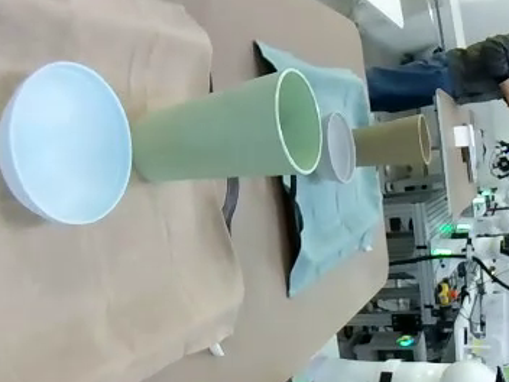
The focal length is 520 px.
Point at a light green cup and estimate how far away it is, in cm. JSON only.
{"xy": [258, 128], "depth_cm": 41.1}
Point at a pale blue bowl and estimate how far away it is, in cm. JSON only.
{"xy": [65, 133], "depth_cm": 37.2}
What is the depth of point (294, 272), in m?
0.85
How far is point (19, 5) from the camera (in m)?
0.36
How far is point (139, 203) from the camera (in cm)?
48.8
